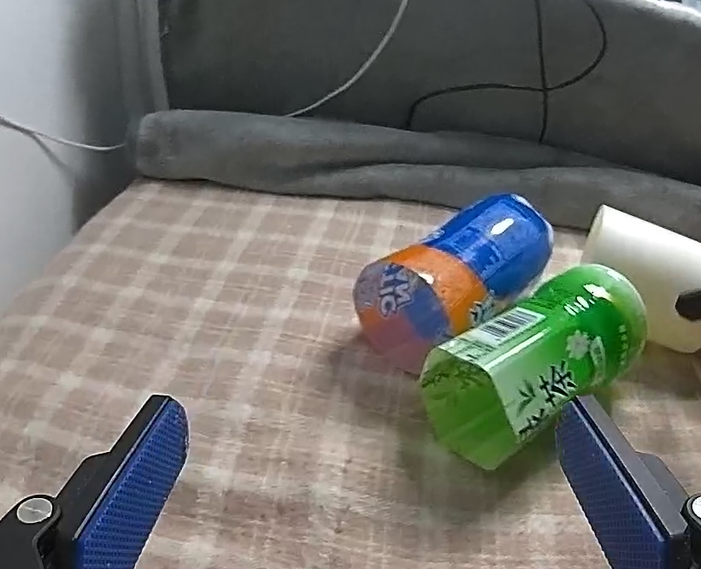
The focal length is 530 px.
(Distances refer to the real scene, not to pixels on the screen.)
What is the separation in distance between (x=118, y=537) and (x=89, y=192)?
1.390 ft

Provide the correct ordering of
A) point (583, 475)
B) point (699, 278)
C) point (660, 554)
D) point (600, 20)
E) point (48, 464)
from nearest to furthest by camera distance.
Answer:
1. point (660, 554)
2. point (583, 475)
3. point (48, 464)
4. point (699, 278)
5. point (600, 20)

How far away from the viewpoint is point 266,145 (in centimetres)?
39.3

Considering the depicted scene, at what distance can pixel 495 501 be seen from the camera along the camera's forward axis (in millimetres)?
212

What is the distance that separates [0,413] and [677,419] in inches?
14.35

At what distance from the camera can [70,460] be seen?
20.8 cm

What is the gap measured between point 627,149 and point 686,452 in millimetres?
267

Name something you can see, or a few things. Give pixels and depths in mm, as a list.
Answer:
- green bottle-cup (532, 364): 208 mm

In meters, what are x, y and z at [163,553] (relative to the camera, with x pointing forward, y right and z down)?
(0.181, -0.075, 0.107)

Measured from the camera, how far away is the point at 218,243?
350 millimetres

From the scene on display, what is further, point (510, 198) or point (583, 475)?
point (510, 198)

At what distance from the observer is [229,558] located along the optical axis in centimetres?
18.3

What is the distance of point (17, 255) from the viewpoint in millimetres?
346

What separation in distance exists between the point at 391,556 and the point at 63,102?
39.9 centimetres

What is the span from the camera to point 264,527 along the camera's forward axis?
19.6 cm

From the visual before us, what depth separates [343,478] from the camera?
21.6 cm

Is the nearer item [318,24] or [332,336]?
[332,336]

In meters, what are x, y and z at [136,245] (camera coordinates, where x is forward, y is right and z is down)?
(0.344, -0.149, -0.026)
